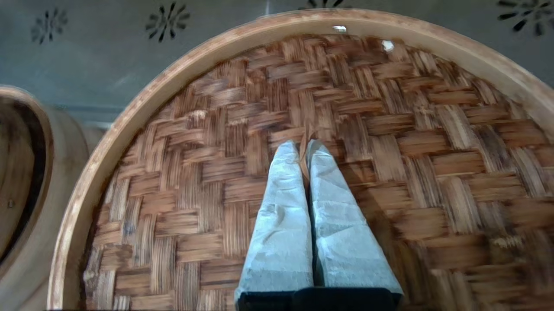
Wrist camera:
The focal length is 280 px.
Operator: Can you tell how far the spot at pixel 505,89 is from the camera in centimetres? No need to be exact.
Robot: 13cm
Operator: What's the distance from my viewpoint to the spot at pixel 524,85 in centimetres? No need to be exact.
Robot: 13cm
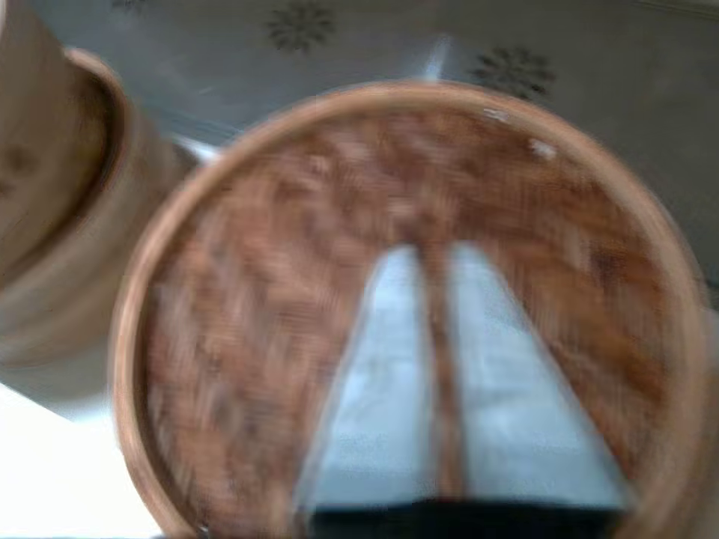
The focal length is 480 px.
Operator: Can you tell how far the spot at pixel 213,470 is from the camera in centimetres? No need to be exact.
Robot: 21cm
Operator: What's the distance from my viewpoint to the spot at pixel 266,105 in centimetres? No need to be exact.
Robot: 54cm
